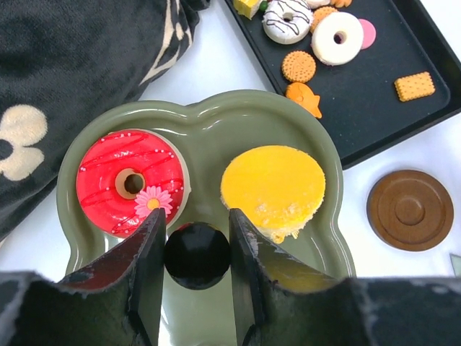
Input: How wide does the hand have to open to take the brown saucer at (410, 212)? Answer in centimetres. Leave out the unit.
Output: 11.0
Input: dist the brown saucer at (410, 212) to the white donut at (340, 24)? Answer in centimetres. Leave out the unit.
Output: 27.3
